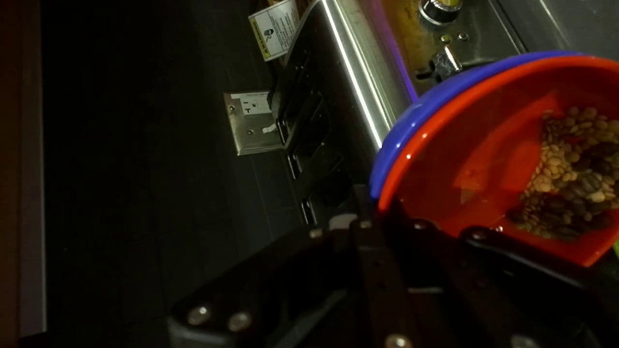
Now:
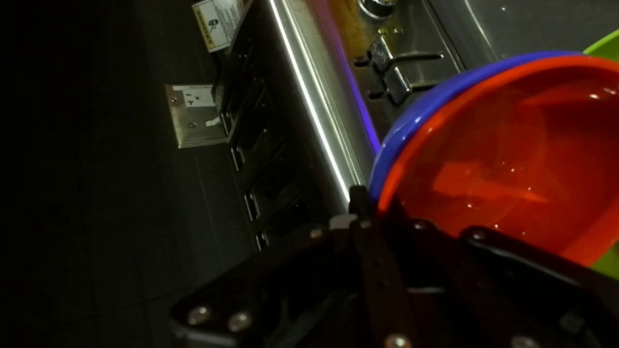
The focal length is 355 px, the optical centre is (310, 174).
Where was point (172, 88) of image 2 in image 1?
[230, 96]
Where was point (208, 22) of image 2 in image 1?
[263, 32]
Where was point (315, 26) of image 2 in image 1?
[374, 38]
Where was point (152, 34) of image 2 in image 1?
[210, 44]
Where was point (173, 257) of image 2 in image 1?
[235, 263]
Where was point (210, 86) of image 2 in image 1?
[265, 93]
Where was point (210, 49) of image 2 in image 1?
[265, 58]
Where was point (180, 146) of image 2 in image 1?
[239, 153]
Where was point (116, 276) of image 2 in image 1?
[184, 279]
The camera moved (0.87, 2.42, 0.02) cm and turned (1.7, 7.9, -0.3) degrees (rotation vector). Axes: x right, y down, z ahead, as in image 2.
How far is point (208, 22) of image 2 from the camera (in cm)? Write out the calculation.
In image 1: (263, 32)
Lens distortion: small
With the camera's turn undone = (263, 32) rotated by (-1.7, -7.9, 0.3) degrees = (214, 40)
Parallax in y = 40 − 22 = 18 px
Pixels from centre = 40 − 174 = -134 px
Depth = (focal length × move down − pixels from centre × move ahead) ÷ parallax = (355 × 2.42 − (-134) × 0.02) ÷ 18 = (859.1 − (-2.68)) ÷ 18 = 861.78 ÷ 18 = 47.9 cm
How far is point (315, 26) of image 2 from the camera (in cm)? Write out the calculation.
In image 1: (374, 38)
Lens distortion: small
With the camera's turn undone = (374, 38) rotated by (-1.7, -7.9, 0.3) degrees = (325, 52)
Parallax in y = 52 − 26 = 26 px
Pixels from centre = 52 − 174 = -122 px
Depth = (focal length × move down − pixels from centre × move ahead) ÷ parallax = (355 × 2.42 − (-122) × 0.02) ÷ 26 = (859.1 − (-2.44)) ÷ 26 = 861.54 ÷ 26 = 33.1 cm
